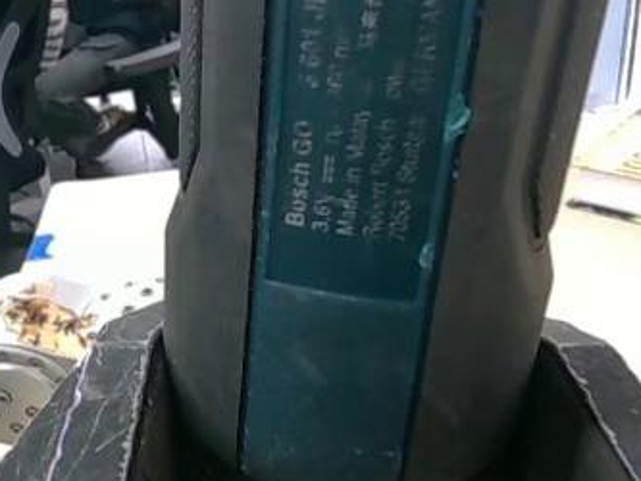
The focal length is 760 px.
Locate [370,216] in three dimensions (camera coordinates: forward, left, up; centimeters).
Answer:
(6.1, -0.4, 0.2)

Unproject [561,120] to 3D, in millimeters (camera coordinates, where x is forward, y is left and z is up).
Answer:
(63, -20, 10)

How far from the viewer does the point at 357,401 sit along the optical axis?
66 mm

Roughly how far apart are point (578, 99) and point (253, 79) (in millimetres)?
27

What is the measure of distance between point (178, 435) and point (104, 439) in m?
0.015

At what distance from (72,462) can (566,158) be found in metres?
0.048

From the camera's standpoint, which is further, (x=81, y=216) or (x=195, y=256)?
(x=81, y=216)

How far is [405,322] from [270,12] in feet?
0.089

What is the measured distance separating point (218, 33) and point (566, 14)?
0.090 ft

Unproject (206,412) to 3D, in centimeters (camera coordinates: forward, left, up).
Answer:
(7.1, 1.1, -1.6)

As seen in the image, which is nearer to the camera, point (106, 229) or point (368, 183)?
point (368, 183)

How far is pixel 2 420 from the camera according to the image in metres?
0.280

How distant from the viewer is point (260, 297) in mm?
64

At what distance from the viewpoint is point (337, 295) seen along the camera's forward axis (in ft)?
0.207

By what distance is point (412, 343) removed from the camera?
2.54 inches

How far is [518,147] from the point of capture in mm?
61

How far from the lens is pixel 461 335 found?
0.065 m

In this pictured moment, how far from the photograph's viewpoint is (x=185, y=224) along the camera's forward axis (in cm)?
6.7

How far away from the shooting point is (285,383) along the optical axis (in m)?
0.067

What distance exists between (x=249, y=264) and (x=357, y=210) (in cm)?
1.0

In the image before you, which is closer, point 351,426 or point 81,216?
point 351,426
